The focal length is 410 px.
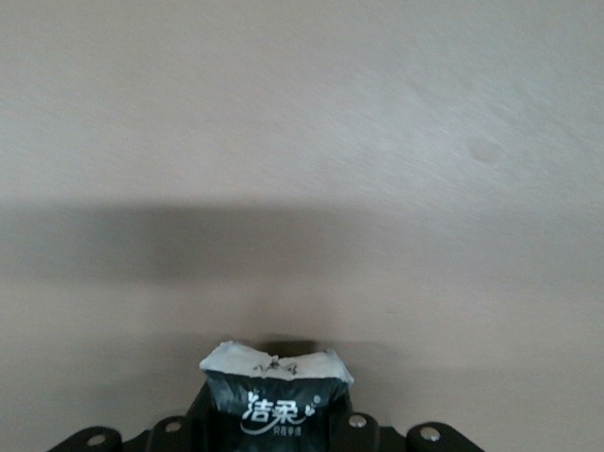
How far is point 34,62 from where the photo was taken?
0.486 feet

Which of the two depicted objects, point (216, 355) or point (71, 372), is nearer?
point (216, 355)

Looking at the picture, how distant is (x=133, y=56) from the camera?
0.147 meters

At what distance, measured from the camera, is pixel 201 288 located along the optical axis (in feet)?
0.504

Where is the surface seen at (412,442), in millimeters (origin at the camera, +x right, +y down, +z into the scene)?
(29, 56, 104)

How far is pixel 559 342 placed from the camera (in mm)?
150

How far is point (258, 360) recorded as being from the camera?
13.4cm

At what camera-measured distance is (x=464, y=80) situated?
146 millimetres

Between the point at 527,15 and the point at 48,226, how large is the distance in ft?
0.615

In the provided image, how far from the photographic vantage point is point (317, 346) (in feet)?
0.511

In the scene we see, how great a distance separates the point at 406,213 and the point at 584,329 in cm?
7.9

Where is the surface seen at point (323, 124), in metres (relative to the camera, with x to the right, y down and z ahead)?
(0.008, -0.036, 0.149)

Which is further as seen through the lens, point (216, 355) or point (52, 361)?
point (52, 361)

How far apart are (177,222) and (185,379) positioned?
2.39 inches

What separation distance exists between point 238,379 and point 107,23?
0.130 metres

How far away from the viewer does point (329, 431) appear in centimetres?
12.5

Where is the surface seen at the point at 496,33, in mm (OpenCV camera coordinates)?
(68, -67, 144)

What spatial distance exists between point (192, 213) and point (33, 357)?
0.279ft

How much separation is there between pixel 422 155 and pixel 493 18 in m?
0.052

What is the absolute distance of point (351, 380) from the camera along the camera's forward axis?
0.138 m
